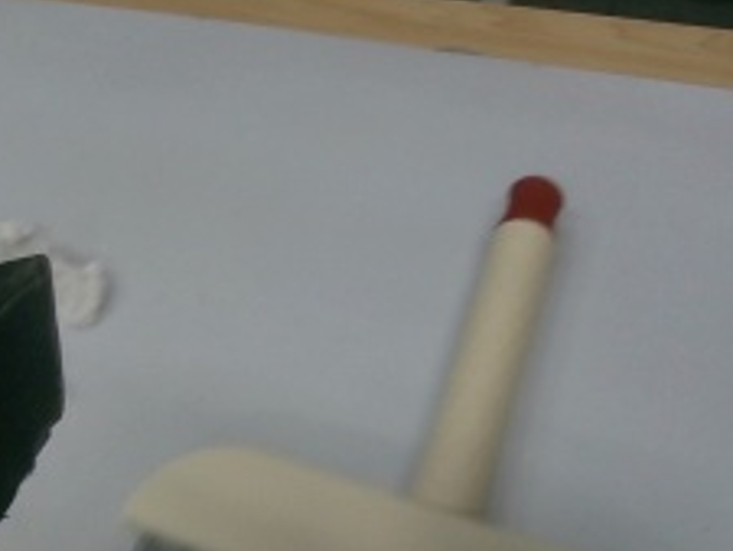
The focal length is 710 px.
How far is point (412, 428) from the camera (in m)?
0.227
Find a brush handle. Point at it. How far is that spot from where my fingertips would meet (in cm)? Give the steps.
Where the fingertips would meet: pixel (386, 298), depth: about 11.2 cm
Brush handle: pixel (454, 480), depth: about 20.9 cm
Forward = object depth - fingertip depth = 20.9 - 11.2 = 9.7 cm
Right of the fingertips: about 2.8 cm
Down from the fingertips: about 6.1 cm
Distance = sqrt(forward^2 + right^2 + down^2) = sqrt(9.7^2 + 2.8^2 + 6.1^2) = 11.8 cm
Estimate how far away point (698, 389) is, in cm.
22.9
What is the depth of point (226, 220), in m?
0.301
